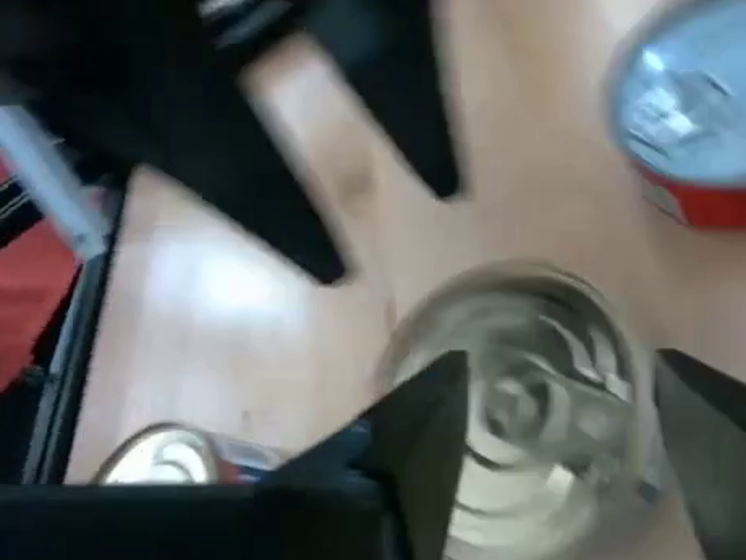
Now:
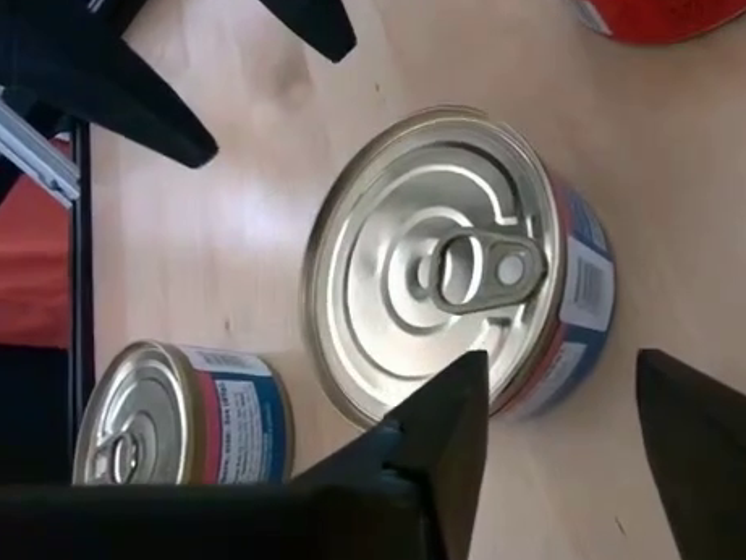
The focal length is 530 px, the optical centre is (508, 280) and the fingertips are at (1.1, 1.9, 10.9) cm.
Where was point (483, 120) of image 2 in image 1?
[575, 281]
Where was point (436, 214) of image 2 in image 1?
[513, 354]
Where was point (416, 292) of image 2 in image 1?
[489, 426]
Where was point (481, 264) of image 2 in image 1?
[564, 411]
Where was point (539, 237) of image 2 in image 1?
[623, 398]
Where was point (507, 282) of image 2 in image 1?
[589, 433]
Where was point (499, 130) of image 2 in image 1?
[590, 292]
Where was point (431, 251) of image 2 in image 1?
[511, 389]
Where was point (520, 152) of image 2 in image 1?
[610, 316]
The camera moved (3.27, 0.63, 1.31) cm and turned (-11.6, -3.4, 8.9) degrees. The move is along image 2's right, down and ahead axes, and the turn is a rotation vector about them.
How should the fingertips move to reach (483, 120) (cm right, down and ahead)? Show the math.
In image 1: (575, 281)
Lens distortion: small
Without the rotation = (575, 281) rotated by (11.6, 3.4, -8.9) degrees = (600, 159)
Parallax in x = 600 - 483 = 117 px
Pixels from centre = 600 - 508 = 92 px
Depth = (focal length · move right - pixels from centre · move ahead) / parallax = (530 · 3.27 - 92 · 1.31) / 117 = (1733.1 - 120.52) / 117 = 1612.58 / 117 = 13.8 cm
Right of the camera = (x - centre x) · depth / focal length = (483 - 508) · 13.8 / 530 = -0.7 cm
Down from the camera = (y - centre y) · depth / focal length = (120 - 280) · 13.8 / 530 = -4.2 cm
Offset = (right, down, depth) - fingertips = (-0.7, -4.2, 13.8) - (1.1, 1.9, 10.9) = (-1.8, -6.1, 2.9) cm
Between the fingers? no
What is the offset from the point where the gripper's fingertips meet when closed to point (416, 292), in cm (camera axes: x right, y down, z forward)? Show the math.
In image 1: (489, 426)
Lens distortion: small
Without the rotation = (489, 426) rotated by (11.6, 3.4, -8.9) degrees = (534, 314)
Parallax in x = 534 - 416 = 118 px
Pixels from centre = 534 - 508 = 26 px
Depth = (focal length · move right - pixels from centre · move ahead) / parallax = (530 · 3.27 - 26 · 1.31) / 118 = (1733.1 - 34.06) / 118 = 1699.04 / 118 = 14.4 cm
Right of the camera = (x - centre x) · depth / focal length = (416 - 508) · 14.4 / 530 = -2.5 cm
Down from the camera = (y - centre y) · depth / focal length = (292 - 280) · 14.4 / 530 = 0.3 cm
Offset = (right, down, depth) - fingertips = (-2.5, 0.3, 14.4) - (1.1, 1.9, 10.9) = (-3.6, -1.6, 3.5) cm
Between the fingers? no
